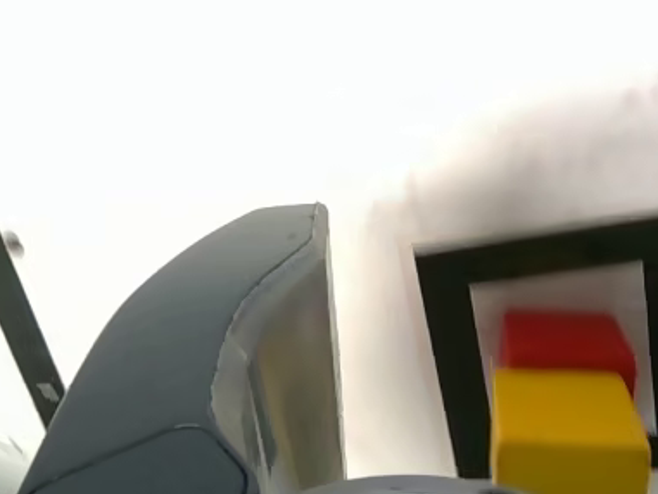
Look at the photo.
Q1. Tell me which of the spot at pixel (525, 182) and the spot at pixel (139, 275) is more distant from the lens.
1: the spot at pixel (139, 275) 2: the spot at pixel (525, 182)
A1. 1

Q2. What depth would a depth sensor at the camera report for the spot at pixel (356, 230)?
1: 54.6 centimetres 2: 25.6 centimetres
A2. 2

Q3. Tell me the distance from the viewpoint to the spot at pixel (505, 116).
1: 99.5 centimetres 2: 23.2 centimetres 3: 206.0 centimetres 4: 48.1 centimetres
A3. 2

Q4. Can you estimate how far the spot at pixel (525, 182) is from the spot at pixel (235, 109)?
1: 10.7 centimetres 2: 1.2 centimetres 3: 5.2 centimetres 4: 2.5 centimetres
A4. 1

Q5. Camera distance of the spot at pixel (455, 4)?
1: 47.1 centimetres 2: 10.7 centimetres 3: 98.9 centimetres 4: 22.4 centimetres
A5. 4

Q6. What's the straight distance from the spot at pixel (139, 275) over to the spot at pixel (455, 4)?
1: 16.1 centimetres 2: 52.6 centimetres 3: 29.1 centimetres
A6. 1

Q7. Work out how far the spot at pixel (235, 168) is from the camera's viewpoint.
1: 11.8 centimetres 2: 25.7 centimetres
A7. 2

